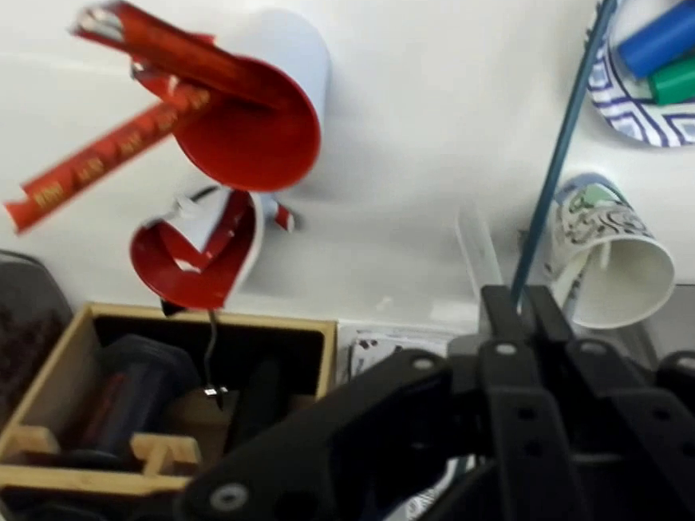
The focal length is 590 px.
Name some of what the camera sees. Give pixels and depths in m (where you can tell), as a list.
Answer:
- coffee cup [625,283]: 0.428 m
- sachet [478,250]

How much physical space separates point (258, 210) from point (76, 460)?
0.28 m

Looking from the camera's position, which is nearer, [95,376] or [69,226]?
[69,226]

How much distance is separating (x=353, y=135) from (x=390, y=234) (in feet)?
0.34

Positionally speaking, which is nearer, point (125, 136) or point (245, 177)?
point (125, 136)

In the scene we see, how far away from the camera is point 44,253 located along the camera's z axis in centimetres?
59.7

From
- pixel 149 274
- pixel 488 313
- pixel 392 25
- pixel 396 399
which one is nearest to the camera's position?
pixel 396 399

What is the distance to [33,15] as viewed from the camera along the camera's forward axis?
17.59 inches

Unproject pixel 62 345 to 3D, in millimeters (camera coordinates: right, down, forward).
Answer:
(-272, 82, 593)

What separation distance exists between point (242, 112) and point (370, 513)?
13.43 inches

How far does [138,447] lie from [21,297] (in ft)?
0.59

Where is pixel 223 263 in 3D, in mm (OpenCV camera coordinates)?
(-98, 3, 483)

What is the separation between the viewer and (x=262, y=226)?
478 mm

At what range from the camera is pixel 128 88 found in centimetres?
47.4

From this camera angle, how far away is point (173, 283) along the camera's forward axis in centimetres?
46.4

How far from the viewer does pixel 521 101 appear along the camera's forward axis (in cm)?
44.2

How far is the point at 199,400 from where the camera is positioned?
2.116 ft

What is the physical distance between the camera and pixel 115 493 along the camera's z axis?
1.666ft
